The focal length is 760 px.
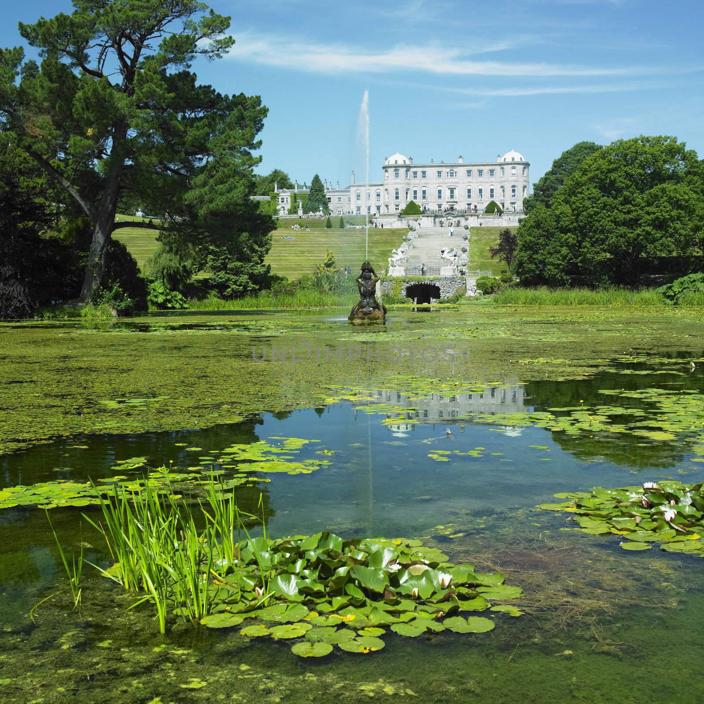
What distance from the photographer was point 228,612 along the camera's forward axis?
2898 millimetres

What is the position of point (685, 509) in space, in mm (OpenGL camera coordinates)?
(1666, -787, -3771)

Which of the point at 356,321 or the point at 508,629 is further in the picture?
the point at 356,321

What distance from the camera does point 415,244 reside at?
58000 millimetres

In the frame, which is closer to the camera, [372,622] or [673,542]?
[372,622]

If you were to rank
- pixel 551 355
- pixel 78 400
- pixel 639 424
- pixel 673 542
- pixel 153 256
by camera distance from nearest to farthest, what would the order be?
pixel 673 542, pixel 639 424, pixel 78 400, pixel 551 355, pixel 153 256

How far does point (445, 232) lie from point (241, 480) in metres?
59.8

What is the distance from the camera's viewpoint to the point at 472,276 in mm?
45344

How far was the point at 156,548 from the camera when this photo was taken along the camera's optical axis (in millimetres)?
2994

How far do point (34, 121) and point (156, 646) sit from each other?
25.2 m

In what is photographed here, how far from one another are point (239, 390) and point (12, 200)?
20.7 metres

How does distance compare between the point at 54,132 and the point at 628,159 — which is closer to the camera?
the point at 54,132

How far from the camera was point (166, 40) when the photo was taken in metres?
25.3

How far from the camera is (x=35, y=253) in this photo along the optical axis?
26.2m

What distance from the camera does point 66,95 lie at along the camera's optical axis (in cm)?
2473

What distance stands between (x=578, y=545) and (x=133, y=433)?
13.0 feet

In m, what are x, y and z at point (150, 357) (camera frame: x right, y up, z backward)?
(-3.22, -0.09, -12.06)

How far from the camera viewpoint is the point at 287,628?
108 inches

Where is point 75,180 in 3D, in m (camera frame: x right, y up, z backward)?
(-10.11, 6.29, -27.66)

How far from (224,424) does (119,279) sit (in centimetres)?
2526

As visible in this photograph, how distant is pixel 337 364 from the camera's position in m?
10.9

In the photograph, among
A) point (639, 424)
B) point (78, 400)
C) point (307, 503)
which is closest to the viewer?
point (307, 503)

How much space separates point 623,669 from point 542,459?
2.79m
